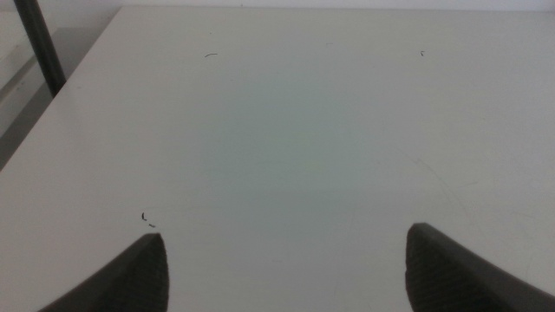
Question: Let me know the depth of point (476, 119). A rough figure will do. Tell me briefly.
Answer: Measured from the camera, point (476, 119) is 36 cm away.

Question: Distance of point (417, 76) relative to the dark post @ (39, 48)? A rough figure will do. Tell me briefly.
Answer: distance from the dark post @ (39, 48) to point (417, 76) is roughly 38 cm

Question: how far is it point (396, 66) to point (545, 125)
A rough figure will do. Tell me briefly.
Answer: In the real scene, point (396, 66) and point (545, 125) are separated by 16 cm, point to point.

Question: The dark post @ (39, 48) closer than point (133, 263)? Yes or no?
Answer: No

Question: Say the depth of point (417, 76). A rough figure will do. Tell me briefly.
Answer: In this image, the depth of point (417, 76) is roughly 42 cm.

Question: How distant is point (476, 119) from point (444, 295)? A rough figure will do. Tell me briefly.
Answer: Point (444, 295) and point (476, 119) are 31 cm apart.

